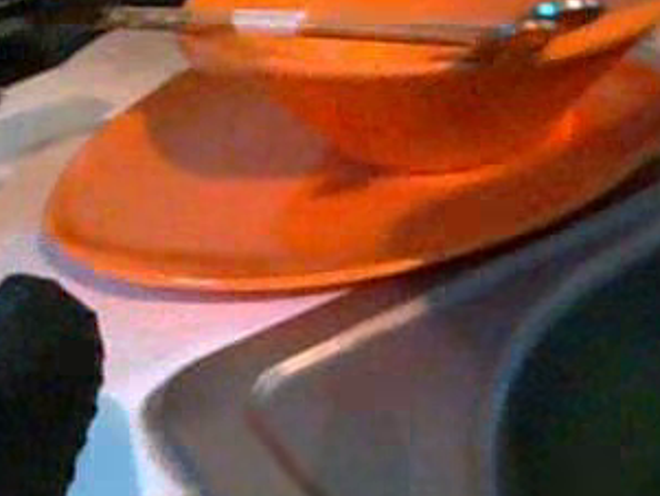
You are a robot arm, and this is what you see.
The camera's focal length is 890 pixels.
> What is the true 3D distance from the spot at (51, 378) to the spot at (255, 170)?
about 25.7 cm
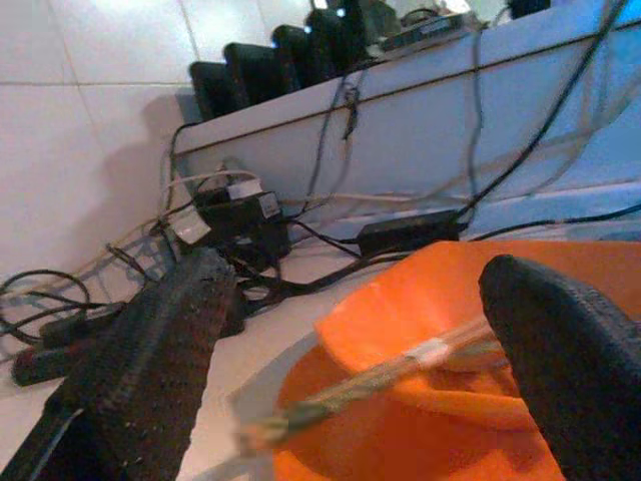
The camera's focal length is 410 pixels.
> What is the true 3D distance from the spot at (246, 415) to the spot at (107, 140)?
about 53.4 cm
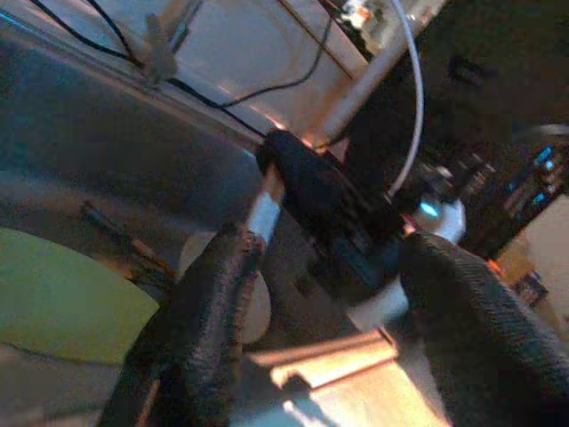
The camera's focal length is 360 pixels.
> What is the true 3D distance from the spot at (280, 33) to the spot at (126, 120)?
about 28.2 cm
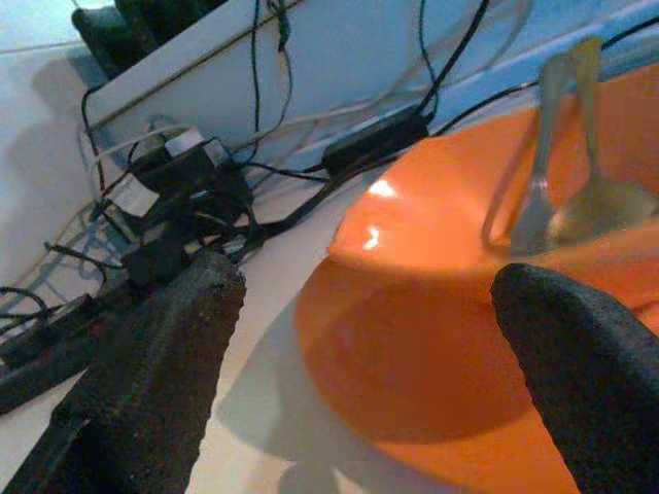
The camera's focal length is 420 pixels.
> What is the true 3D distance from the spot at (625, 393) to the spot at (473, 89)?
about 49.2 cm
